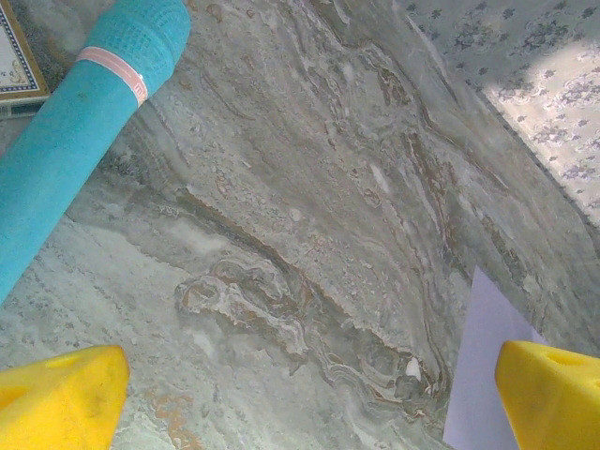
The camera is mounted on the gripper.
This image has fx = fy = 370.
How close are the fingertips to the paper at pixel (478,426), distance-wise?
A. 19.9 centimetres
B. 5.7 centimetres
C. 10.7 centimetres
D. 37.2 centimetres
D.
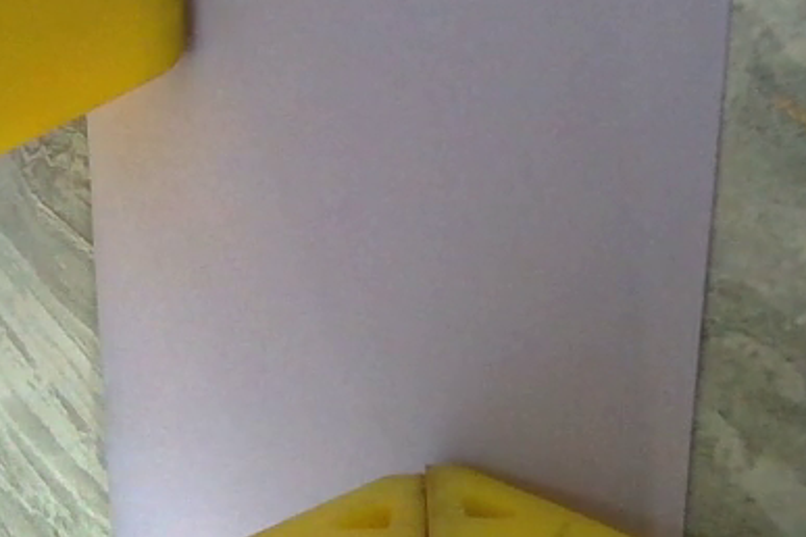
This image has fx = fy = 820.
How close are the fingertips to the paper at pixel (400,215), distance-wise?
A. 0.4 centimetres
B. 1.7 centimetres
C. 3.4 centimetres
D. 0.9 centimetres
C.
